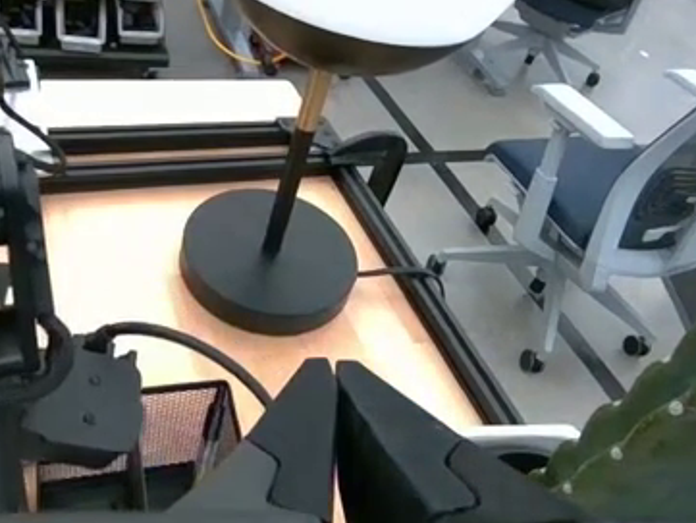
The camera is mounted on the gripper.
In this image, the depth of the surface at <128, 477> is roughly 1.2 ft.
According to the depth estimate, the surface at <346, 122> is 7.8 ft from the camera.
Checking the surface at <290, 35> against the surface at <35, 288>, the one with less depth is the surface at <35, 288>.
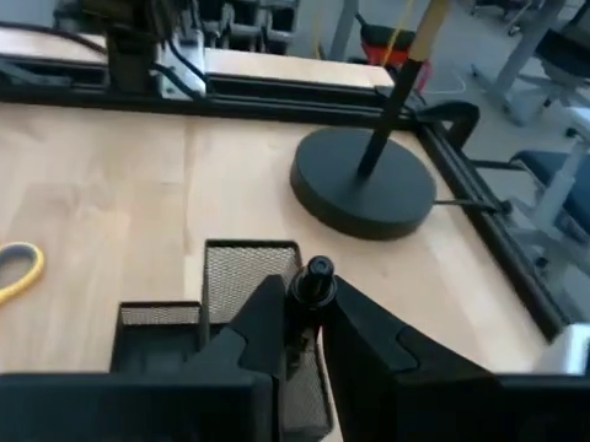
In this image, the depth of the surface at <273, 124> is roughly 1.6 ft.
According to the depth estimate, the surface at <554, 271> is 5.0 ft from the camera.
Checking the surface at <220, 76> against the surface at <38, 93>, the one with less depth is the surface at <38, 93>.
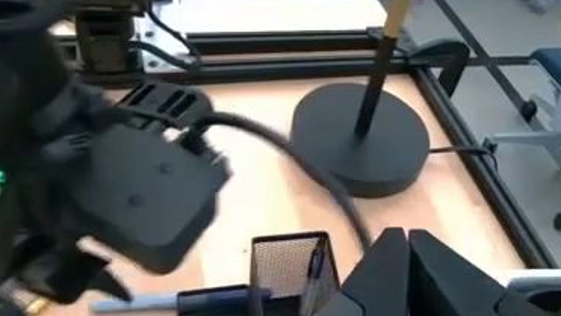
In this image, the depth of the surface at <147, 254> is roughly 0.7 ft.
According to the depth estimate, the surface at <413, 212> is 1.6 ft from the camera.
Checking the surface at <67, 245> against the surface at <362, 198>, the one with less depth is the surface at <67, 245>.
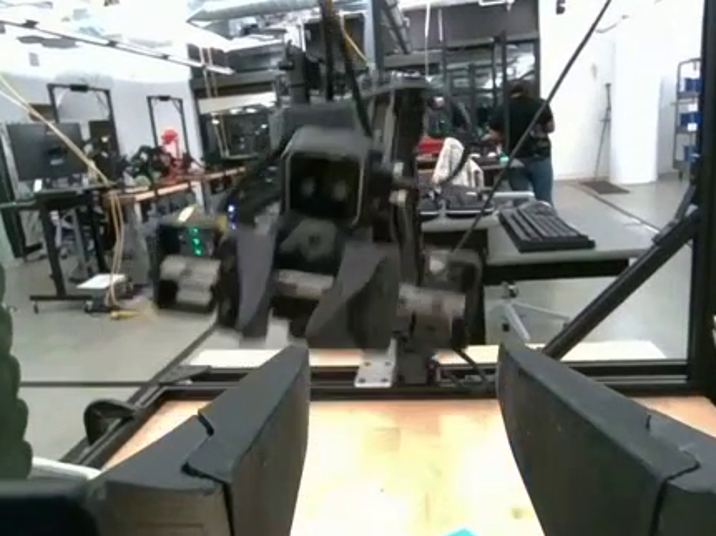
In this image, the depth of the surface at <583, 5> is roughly 17.1 ft.
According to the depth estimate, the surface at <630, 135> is 18.5 ft from the camera.
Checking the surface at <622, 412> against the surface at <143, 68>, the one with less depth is the surface at <622, 412>.
